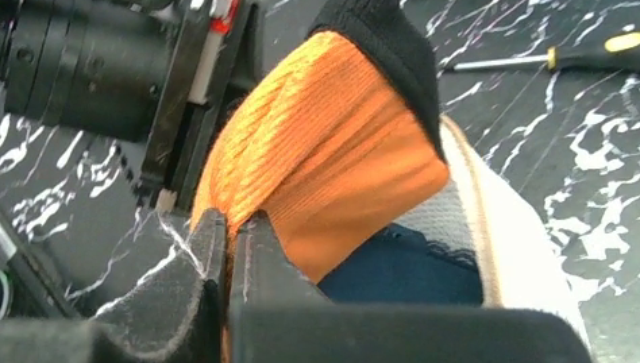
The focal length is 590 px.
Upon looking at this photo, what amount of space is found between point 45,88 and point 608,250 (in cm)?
31.8

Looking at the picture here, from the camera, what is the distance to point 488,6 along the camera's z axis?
45.3 cm

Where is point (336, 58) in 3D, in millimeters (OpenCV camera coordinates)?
(4, -29, 136)

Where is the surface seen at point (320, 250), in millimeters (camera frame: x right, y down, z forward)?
(0, 18, 154)

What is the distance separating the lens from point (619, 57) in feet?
1.28

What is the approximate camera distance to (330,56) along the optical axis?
13.5 centimetres

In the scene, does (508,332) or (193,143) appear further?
(193,143)

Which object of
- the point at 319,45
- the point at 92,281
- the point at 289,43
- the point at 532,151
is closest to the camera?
the point at 319,45

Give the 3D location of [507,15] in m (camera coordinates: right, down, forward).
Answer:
(0.138, -0.124, 0.444)

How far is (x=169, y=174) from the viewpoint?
0.776ft

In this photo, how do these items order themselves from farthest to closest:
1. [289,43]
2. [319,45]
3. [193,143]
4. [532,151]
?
[289,43] > [532,151] > [193,143] > [319,45]

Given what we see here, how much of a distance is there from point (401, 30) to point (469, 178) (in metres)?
0.05

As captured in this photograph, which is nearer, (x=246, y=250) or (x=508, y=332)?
(x=508, y=332)

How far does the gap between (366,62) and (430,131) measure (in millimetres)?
28

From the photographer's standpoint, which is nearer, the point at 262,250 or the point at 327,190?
the point at 262,250

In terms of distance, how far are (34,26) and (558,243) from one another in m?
0.31

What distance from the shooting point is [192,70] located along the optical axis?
8.63 inches

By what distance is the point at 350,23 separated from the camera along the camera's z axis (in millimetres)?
142

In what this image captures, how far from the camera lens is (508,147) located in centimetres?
40.3

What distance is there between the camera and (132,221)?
0.47 m

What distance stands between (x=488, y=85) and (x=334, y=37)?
12.26 inches

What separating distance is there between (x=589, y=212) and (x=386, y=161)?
0.870 ft

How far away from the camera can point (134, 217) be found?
1.548ft
